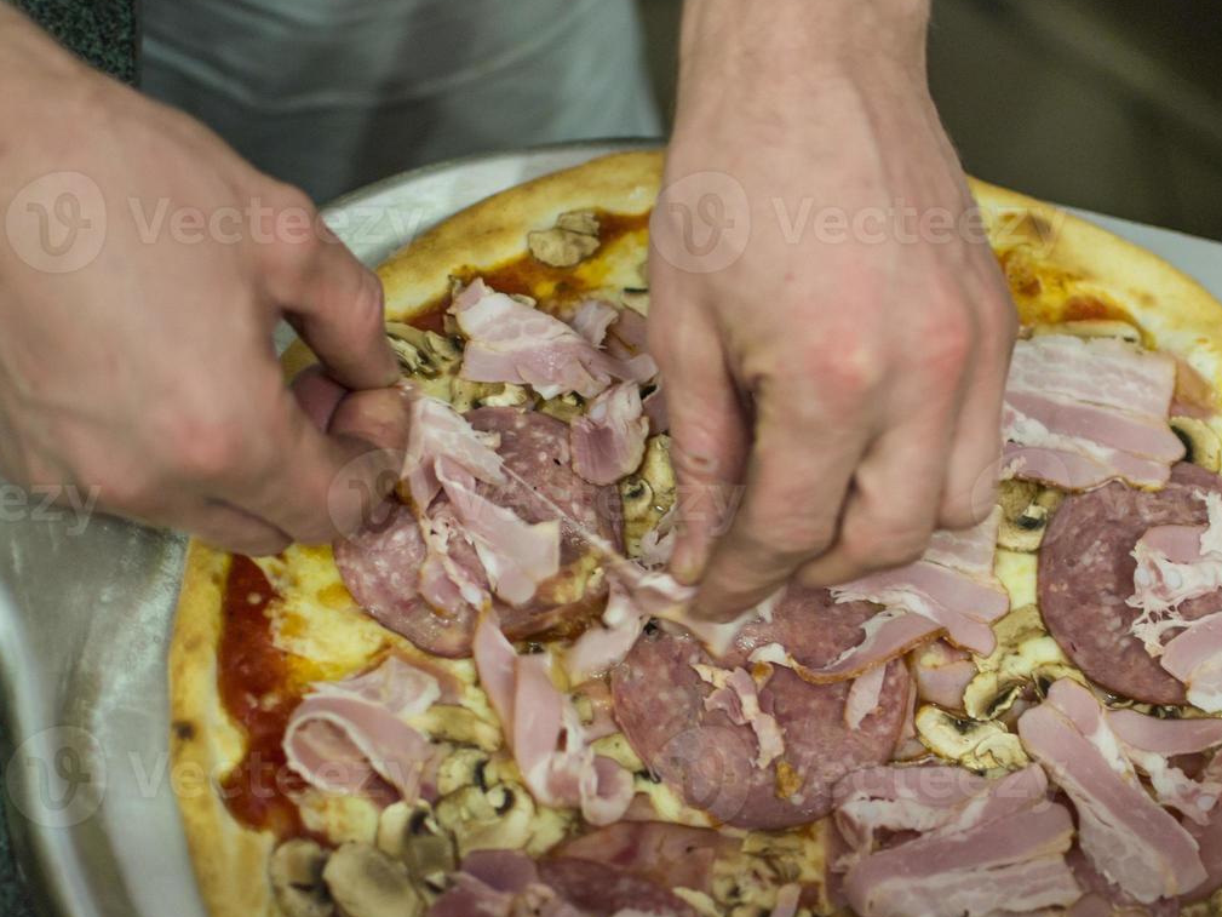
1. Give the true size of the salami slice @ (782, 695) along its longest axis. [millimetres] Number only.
80
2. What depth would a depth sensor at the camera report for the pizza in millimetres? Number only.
486
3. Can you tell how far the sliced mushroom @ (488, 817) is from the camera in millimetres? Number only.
473
